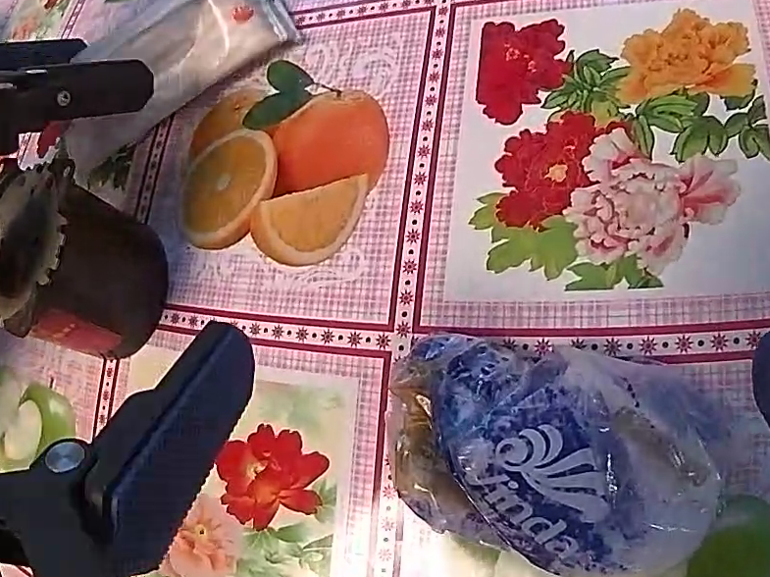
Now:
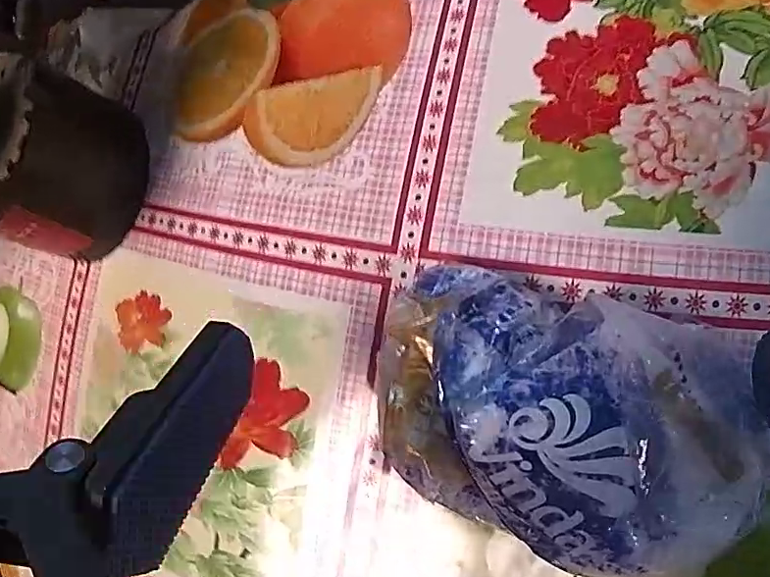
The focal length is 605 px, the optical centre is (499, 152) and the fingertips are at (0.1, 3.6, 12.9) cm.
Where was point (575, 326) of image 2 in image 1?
[545, 371]
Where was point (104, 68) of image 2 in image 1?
[117, 185]
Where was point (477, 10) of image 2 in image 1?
[443, 119]
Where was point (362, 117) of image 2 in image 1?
[354, 218]
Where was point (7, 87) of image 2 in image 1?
[37, 204]
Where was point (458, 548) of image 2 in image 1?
[469, 572]
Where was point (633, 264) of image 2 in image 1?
[592, 319]
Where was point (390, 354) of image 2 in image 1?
[395, 412]
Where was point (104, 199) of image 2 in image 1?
[128, 301]
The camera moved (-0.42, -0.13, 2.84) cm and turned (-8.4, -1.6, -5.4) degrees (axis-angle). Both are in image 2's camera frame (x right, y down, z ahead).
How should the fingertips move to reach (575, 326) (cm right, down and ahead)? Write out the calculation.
Match in image 1: (545, 371)
Lens distortion: too large to triangulate
Depth ≈ 10.8 cm
Right of the camera = (x - centre x) · depth / focal length = (575 - 499) · 10.8 / 605 = 1.4 cm
Down from the camera = (y - centre y) · depth / focal length = (326 - 152) · 10.8 / 605 = 3.1 cm
Offset = (right, down, depth) - fingertips = (1.4, 3.1, 10.8) - (0.1, 3.6, 12.9) = (1.3, -0.5, -2.1) cm
If I closed now, would that point be between the fingertips? yes
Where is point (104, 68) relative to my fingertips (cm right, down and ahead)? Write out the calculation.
Match in image 1: (117, 185)
Lens distortion: too large to triangulate
Depth ≈ 19.0 cm
Right of the camera ≈ -14.8 cm
Down from the camera ≈ -3.2 cm
Offset = (right, down, depth) - fingertips = (-14.8, -3.2, 19.0) - (0.1, 3.6, 12.9) = (-14.9, -6.8, 6.1) cm
If I closed now, would that point be between the fingertips? no
